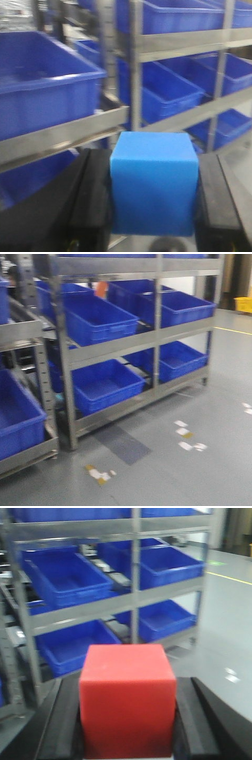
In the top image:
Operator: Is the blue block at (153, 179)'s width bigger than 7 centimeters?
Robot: no
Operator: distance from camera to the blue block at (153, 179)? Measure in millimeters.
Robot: about 94 millimeters
